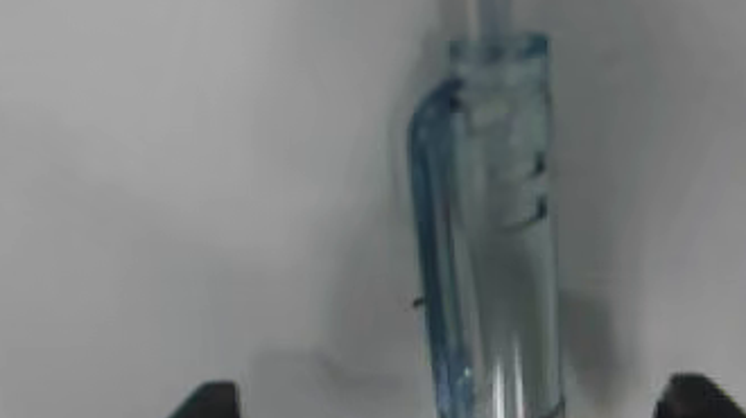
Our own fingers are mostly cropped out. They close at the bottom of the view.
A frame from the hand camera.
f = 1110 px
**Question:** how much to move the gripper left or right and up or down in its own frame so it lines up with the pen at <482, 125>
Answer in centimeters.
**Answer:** right by 0.4, then up by 3.1

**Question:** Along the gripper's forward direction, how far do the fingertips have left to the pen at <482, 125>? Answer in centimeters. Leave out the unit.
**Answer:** 0.8

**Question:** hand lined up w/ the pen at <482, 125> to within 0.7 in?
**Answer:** no

